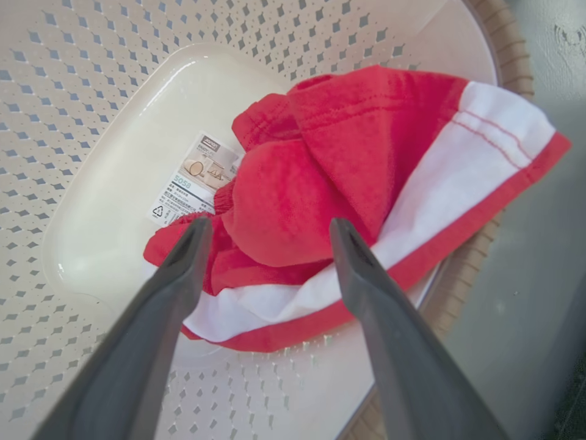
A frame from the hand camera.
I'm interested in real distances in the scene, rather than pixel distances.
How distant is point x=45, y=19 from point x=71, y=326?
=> ~18 cm
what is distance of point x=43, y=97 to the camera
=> ~15 cm
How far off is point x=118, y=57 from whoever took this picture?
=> ~18 cm
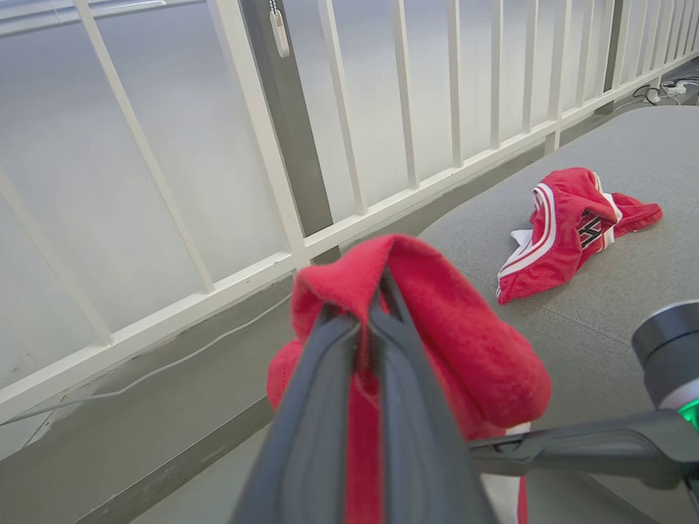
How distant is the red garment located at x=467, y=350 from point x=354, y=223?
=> ~78 cm
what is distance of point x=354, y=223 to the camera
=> ~89 cm
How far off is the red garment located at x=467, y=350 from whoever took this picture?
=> ~12 cm
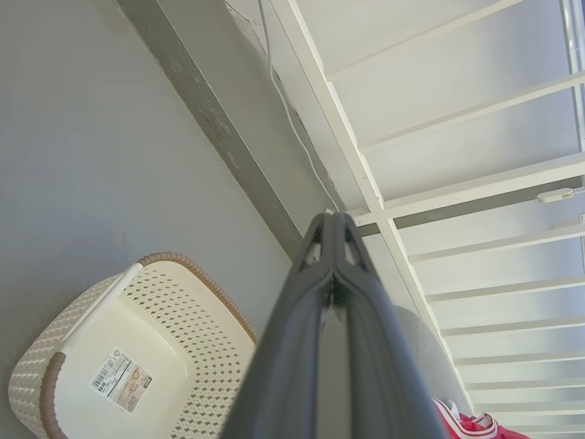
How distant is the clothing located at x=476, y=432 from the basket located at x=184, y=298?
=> ~54 cm
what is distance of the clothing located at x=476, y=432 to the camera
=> ~54 cm
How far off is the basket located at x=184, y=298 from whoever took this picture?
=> ~50 cm
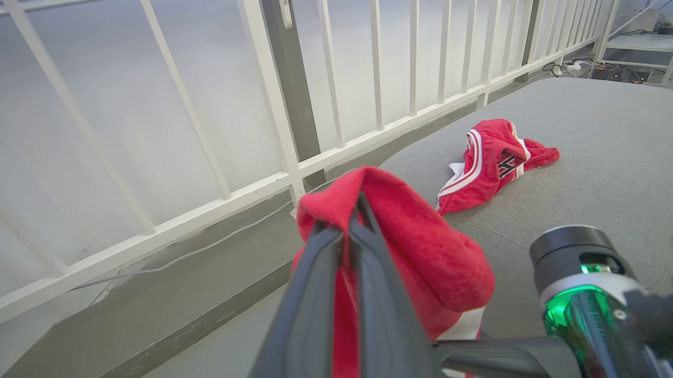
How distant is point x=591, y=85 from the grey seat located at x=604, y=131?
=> ~42 cm
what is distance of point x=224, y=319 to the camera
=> ~67 cm
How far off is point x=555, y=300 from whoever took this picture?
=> ~12 cm
